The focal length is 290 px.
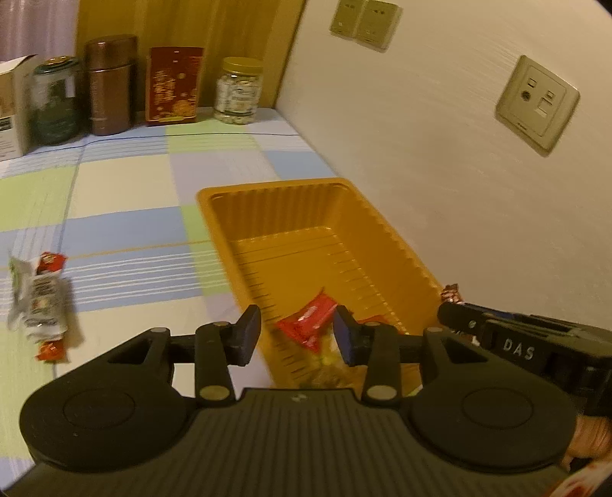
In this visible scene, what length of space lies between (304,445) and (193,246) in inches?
12.05

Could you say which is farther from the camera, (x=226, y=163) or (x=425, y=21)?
(x=226, y=163)

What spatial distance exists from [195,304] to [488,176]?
36.0 centimetres

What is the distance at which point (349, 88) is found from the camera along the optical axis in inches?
18.08

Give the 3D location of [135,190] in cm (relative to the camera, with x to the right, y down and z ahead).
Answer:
(-23.5, -7.4, 36.2)

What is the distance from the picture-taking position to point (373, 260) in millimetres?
353

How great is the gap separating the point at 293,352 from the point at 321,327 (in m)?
0.037

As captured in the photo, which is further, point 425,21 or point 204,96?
point 204,96

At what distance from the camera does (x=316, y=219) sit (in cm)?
39.4

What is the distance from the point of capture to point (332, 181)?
0.380m

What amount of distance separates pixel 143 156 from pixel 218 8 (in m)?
0.361

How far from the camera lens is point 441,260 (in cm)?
35.9

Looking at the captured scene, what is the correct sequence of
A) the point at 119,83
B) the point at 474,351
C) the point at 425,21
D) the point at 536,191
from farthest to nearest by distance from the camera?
the point at 119,83 → the point at 425,21 → the point at 536,191 → the point at 474,351

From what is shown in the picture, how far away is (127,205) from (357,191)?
31.7 centimetres

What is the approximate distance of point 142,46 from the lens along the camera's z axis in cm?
42.1

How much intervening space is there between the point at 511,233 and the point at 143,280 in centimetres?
41.6

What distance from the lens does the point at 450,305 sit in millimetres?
191

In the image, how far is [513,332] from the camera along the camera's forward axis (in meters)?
0.114

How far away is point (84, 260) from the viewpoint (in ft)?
0.859

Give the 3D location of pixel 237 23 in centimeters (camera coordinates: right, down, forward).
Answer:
(-13.3, -48.0, 48.3)

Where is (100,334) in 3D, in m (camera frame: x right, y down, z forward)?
(-0.188, 0.088, 0.215)

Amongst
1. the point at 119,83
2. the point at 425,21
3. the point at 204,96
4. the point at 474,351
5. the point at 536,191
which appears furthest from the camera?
the point at 204,96

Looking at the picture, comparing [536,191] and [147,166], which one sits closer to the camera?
[536,191]
